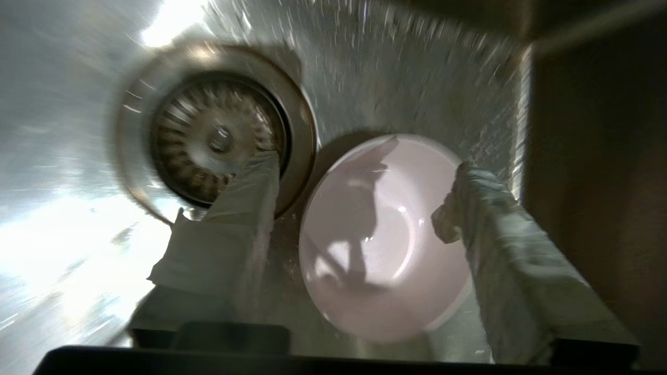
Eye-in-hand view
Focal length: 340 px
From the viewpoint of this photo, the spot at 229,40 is 0.24m away.
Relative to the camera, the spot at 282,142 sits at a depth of 0.25m.
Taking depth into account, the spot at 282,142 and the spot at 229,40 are 0.08m apart.
